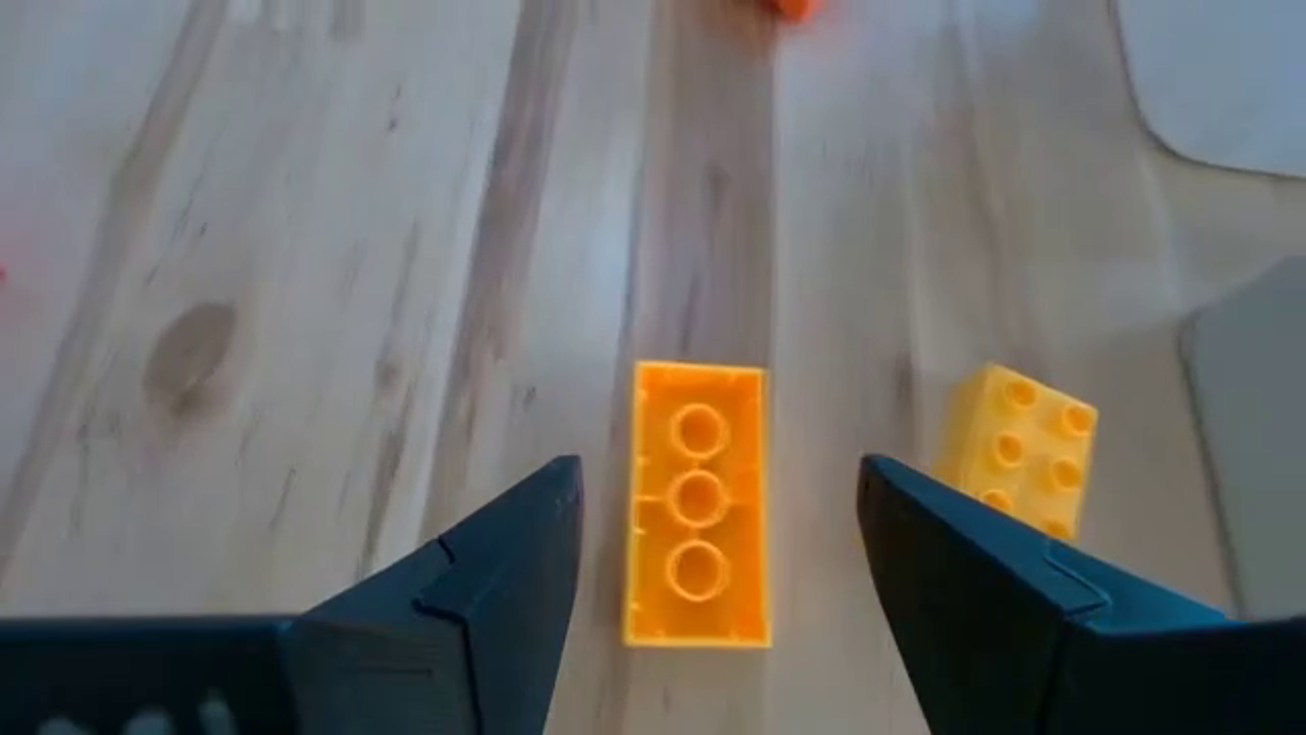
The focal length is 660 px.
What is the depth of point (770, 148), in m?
0.215
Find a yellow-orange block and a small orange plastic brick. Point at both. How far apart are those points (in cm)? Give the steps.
Yellow-orange block: at (1017, 450), depth ≈ 16.7 cm
Small orange plastic brick: at (696, 544), depth ≈ 14.8 cm
Offset across the image ≈ 8.4 cm
Depth offset = 16.7 - 14.8 = 1.9 cm
Total distance = √(offset across the image² + depth offset²) = √(8.4² + 1.9²) = 8.6 cm
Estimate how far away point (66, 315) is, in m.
0.167
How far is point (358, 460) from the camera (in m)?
0.166
